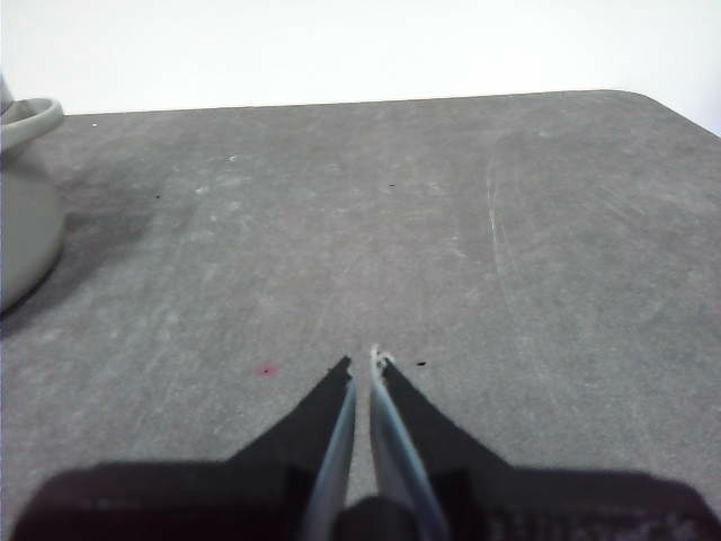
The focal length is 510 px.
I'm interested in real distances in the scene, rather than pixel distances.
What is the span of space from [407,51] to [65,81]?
0.462 meters

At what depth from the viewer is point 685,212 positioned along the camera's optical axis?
1.402ft

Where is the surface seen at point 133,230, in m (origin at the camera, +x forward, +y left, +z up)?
(0.432, 0.200, 0.033)

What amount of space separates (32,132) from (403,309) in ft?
0.806

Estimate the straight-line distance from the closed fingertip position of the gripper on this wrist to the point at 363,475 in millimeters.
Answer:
123

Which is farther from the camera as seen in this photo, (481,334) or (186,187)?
(186,187)

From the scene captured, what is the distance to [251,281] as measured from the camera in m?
0.365

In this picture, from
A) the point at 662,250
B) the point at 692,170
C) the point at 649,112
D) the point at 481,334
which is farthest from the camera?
the point at 649,112

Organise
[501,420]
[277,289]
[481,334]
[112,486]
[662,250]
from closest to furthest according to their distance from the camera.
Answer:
[112,486], [501,420], [481,334], [277,289], [662,250]

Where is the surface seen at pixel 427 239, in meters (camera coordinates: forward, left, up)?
(0.407, -0.047, 0.024)

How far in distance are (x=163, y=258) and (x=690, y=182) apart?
469 mm

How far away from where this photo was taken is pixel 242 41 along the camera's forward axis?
66.9 centimetres

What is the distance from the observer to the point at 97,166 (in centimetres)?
55.2

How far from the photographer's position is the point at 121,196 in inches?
19.17

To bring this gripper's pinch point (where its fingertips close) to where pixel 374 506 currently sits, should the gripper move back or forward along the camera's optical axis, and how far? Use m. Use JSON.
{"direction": "back", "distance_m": 0.019}

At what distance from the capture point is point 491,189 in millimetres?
478

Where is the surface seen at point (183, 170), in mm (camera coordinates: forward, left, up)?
(536, 196, 103)

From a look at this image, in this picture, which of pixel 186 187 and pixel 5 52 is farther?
pixel 5 52

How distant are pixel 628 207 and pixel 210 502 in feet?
1.510

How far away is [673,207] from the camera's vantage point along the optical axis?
0.436 meters

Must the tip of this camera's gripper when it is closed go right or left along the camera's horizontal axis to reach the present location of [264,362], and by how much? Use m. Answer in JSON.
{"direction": "left", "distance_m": 0.061}

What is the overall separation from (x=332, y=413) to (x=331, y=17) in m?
0.663

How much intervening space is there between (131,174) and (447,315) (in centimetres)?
38.3

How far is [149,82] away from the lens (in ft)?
2.276

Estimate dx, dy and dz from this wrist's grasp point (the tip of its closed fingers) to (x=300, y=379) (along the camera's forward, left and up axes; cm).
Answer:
(15.1, 3.9, -3.6)

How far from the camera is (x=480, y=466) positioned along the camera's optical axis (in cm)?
7.9

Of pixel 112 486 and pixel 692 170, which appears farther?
pixel 692 170
